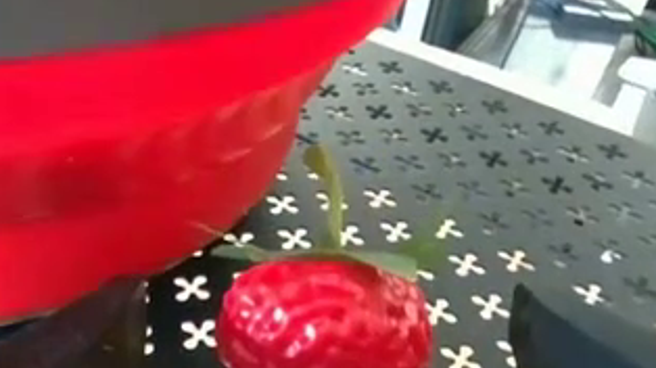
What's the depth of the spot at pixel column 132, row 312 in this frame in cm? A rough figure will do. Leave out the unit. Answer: 10
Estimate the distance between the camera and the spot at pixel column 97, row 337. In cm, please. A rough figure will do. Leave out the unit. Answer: 8
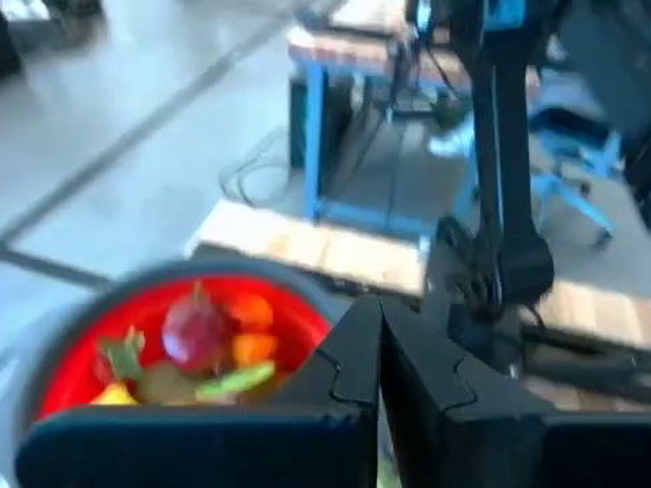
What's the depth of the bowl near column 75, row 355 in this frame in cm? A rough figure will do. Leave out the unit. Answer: 27
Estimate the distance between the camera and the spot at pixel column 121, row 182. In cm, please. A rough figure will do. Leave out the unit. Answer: 213
